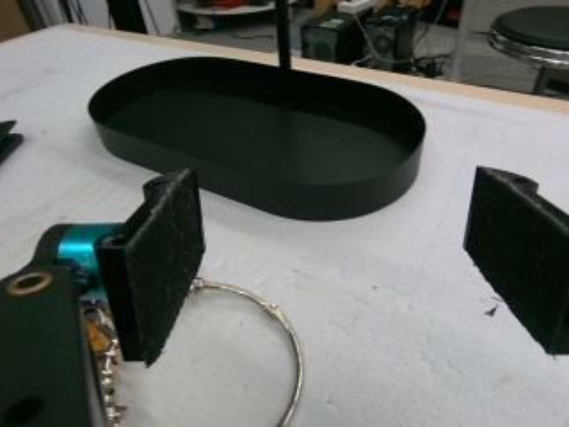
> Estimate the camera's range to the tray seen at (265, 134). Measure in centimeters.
33.8 cm
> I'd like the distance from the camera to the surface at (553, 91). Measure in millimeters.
1681 mm
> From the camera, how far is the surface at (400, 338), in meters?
0.184 m
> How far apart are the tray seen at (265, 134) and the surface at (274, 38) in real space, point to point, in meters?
2.417 m
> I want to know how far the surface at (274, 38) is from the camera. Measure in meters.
2.506 m
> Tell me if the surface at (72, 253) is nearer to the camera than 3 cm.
no
